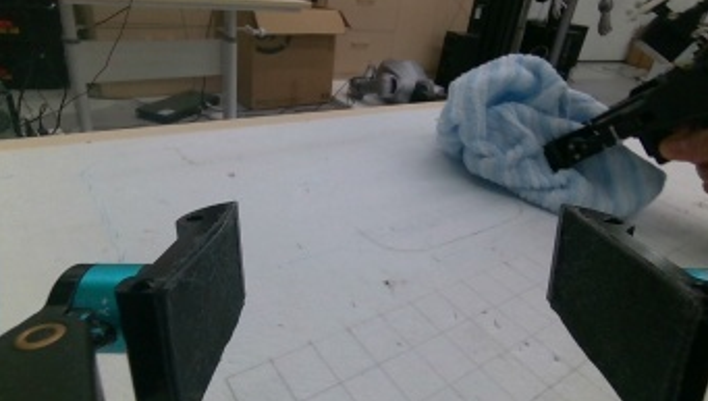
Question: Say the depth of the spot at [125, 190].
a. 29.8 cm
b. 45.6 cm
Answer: a. 29.8 cm

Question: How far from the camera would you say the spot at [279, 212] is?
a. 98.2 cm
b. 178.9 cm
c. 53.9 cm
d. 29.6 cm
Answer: d. 29.6 cm

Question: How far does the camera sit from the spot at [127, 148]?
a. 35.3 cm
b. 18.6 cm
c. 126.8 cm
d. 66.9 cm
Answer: a. 35.3 cm

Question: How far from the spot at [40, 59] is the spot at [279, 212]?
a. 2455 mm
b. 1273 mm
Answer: a. 2455 mm

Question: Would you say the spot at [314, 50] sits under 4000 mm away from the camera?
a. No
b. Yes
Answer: b. Yes

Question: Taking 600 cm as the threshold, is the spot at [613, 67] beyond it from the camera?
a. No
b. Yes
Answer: a. No

